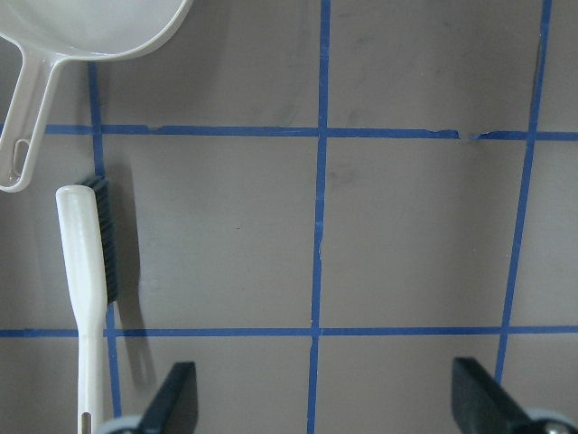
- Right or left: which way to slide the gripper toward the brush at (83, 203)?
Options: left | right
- left
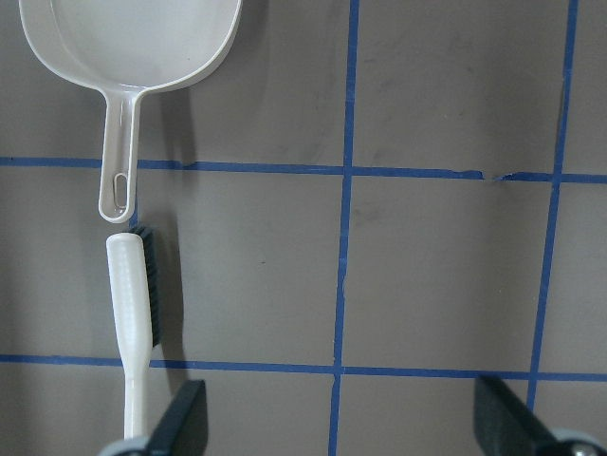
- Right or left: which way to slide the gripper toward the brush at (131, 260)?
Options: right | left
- left
